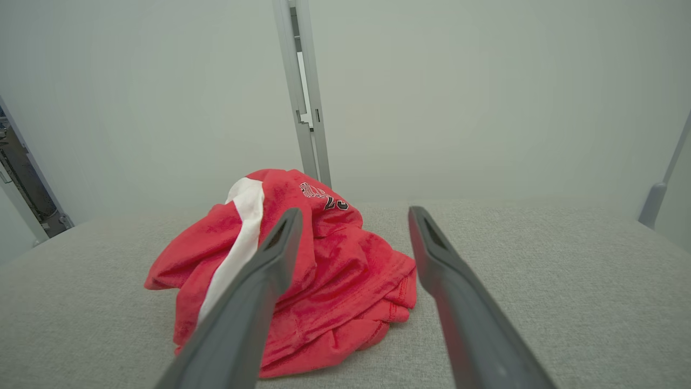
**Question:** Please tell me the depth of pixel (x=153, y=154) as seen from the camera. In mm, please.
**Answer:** 824 mm

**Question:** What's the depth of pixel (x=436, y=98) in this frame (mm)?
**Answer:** 671 mm

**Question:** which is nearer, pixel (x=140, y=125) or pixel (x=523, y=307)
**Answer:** pixel (x=523, y=307)

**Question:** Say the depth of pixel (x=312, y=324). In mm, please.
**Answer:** 221 mm

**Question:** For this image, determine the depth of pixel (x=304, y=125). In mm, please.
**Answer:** 741 mm

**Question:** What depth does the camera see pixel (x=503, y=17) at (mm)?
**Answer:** 585 mm

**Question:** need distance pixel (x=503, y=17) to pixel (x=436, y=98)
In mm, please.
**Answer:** 218 mm

